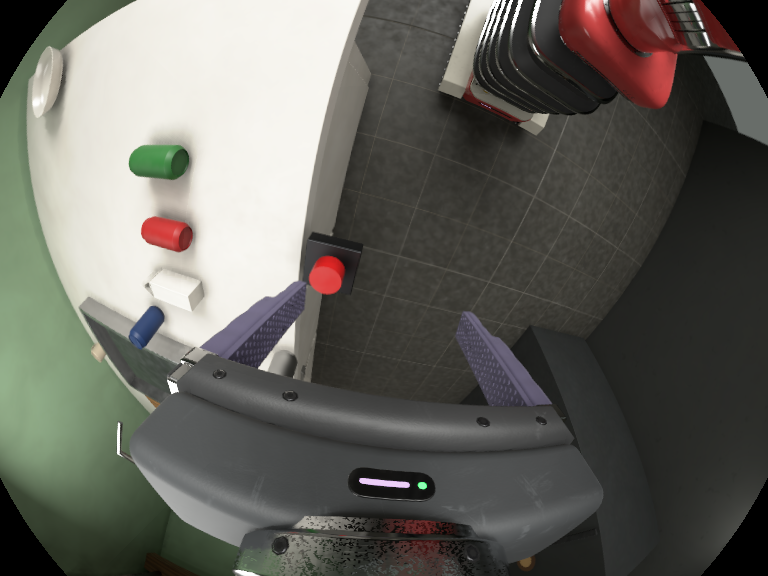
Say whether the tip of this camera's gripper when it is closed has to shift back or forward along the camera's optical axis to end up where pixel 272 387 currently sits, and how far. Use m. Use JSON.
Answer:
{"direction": "back", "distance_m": 0.140}

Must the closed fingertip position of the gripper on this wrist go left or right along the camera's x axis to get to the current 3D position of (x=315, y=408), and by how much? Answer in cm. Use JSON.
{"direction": "left", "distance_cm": 1.8}

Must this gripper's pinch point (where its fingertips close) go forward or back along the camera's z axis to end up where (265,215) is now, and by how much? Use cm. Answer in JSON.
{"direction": "forward", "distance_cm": 19.0}

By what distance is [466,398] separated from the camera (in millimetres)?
2360

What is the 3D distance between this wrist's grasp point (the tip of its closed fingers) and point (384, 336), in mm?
1688

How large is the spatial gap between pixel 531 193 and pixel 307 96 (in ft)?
4.275

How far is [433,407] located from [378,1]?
57.11 inches

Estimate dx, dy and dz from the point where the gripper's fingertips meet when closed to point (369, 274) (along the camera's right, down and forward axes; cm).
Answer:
(-8.6, -9.9, 133.7)

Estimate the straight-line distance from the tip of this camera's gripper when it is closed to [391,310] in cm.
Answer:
150.7

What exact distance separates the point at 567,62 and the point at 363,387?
8.338ft

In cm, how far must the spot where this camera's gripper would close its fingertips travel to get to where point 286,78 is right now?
35.2

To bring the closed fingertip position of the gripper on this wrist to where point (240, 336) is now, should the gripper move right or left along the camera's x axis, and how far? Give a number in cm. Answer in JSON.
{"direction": "left", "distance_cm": 6.6}

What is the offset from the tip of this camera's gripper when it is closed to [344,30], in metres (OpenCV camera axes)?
(-0.053, -0.369, 0.016)

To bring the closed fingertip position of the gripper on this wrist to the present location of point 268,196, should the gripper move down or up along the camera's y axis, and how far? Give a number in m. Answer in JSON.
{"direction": "up", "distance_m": 0.169}

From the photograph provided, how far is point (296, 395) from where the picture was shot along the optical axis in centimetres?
6.7

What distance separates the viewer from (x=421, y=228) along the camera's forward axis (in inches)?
53.31

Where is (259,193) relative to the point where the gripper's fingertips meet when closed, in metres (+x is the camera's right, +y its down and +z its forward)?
(-0.206, -0.175, 0.166)

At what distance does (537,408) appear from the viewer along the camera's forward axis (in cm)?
7.6

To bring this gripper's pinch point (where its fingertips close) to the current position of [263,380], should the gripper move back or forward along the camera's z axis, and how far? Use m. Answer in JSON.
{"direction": "back", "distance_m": 0.138}

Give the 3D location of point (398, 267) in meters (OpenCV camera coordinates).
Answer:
(0.085, -0.120, 1.507)
